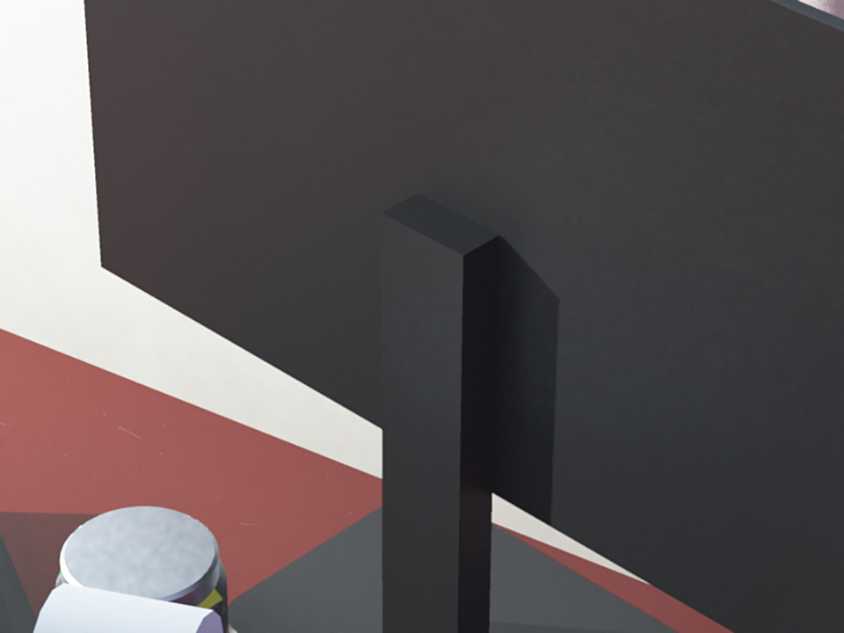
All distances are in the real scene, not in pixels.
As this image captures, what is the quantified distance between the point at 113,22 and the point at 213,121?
82 millimetres

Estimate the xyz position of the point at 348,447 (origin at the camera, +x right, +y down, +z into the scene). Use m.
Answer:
(-0.049, 0.089, 2.053)

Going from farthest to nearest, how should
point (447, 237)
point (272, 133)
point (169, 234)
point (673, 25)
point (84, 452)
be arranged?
1. point (84, 452)
2. point (169, 234)
3. point (272, 133)
4. point (447, 237)
5. point (673, 25)

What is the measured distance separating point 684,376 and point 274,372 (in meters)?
0.670

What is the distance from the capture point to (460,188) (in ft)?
4.868

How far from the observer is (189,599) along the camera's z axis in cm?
149.3

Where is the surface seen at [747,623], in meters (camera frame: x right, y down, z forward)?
(0.157, 0.148, 1.466)

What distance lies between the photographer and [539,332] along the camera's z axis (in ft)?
4.876

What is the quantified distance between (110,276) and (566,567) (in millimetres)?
530

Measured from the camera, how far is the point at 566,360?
148.0 cm

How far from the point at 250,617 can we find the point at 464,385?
22.9 cm

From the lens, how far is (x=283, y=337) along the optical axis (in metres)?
1.641

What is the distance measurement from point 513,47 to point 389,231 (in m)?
0.129

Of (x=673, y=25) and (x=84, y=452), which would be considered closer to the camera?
(x=673, y=25)

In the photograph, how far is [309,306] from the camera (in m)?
1.612

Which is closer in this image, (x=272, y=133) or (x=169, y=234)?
(x=272, y=133)

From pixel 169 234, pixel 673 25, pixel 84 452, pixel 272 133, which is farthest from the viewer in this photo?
pixel 84 452

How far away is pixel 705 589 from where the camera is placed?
1477 millimetres

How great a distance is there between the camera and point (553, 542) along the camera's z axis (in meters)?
1.988

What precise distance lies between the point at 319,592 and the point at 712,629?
0.216 meters

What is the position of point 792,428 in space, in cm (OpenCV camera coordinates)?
(16.9, 5.1, 138.7)

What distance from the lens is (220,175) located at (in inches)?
63.80
